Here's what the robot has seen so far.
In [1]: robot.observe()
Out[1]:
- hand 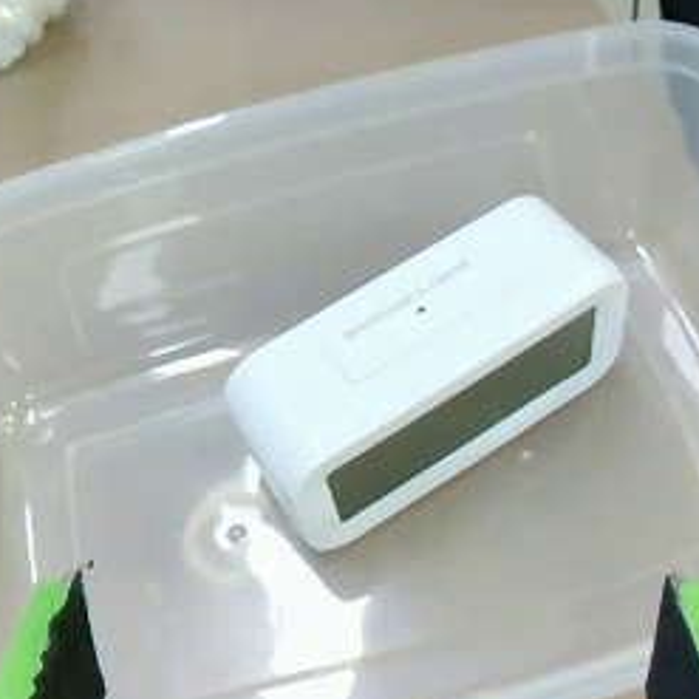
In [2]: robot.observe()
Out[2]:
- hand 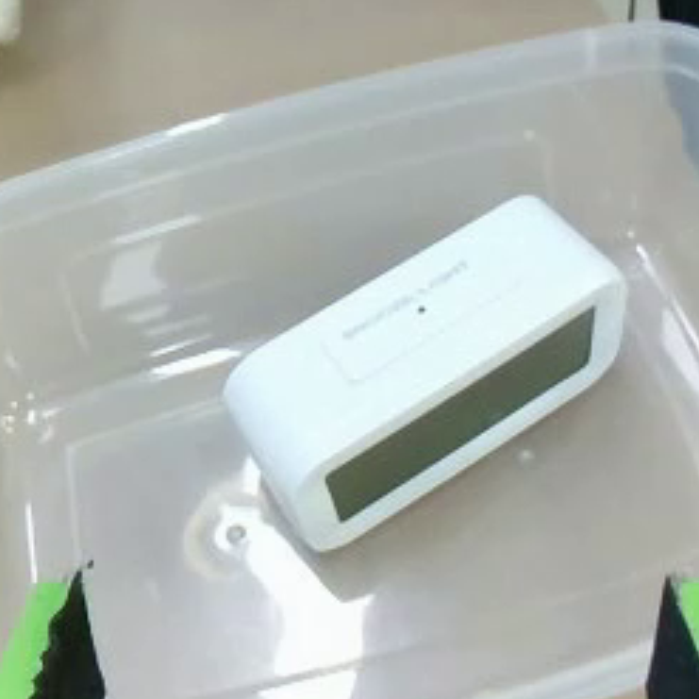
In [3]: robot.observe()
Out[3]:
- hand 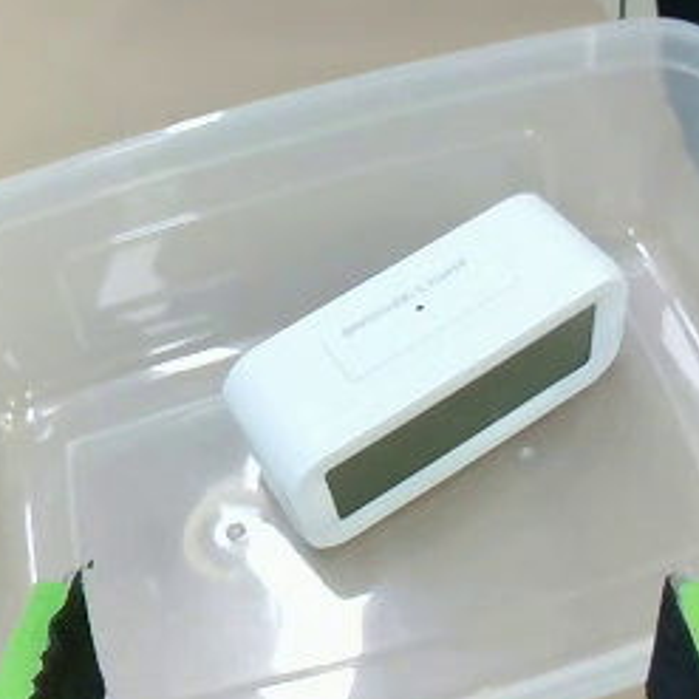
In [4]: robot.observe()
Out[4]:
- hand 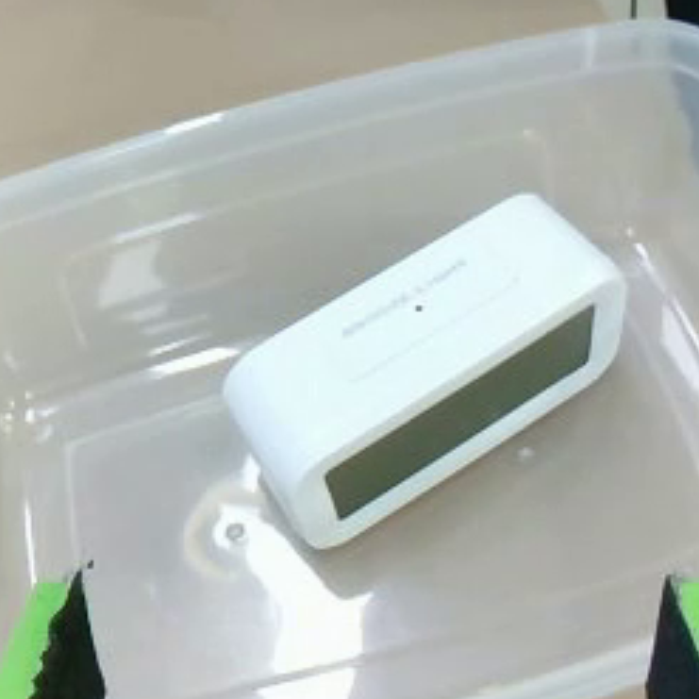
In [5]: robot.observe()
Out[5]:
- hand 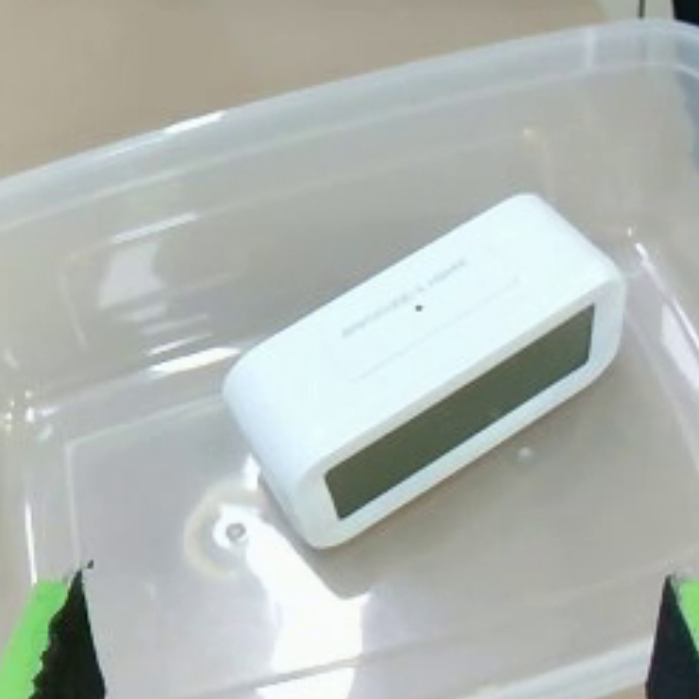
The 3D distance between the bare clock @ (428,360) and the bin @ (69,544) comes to 159 mm.
